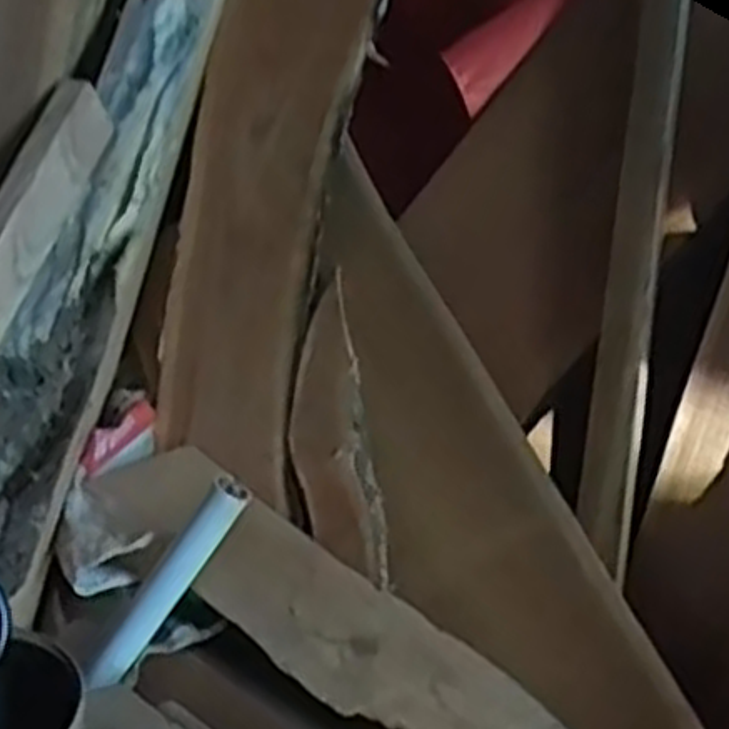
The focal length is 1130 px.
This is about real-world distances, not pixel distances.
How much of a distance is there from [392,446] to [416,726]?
223mm

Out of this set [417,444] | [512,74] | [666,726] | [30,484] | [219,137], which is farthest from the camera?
[219,137]

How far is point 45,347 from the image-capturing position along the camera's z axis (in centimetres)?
76.0

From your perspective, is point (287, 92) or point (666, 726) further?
point (287, 92)

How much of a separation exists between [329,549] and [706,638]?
25.0 centimetres

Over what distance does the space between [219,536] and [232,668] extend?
0.09m

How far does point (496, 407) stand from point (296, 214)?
28.0 cm

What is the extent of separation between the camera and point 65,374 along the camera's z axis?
75.8 cm

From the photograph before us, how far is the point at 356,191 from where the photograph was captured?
92.2 centimetres

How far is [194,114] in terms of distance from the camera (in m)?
1.09

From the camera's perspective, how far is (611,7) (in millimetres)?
877

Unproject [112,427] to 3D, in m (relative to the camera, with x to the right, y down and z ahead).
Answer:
(-0.203, 0.051, 0.899)

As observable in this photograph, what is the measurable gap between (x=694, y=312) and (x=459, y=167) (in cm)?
25.0

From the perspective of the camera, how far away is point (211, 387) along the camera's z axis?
36.47 inches

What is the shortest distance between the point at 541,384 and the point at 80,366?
326 mm

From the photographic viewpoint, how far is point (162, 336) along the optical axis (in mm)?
985

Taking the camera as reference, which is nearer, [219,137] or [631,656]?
[631,656]

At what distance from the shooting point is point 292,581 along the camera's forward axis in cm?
74.7

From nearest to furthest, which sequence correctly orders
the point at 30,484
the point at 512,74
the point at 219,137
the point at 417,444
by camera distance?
the point at 30,484 < the point at 417,444 < the point at 512,74 < the point at 219,137

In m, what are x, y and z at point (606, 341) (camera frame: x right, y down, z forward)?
(0.164, -0.016, 0.772)

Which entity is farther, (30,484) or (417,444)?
(417,444)

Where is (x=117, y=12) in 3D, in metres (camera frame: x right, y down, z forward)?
(-0.205, -0.293, 0.926)

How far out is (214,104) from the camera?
107.5cm
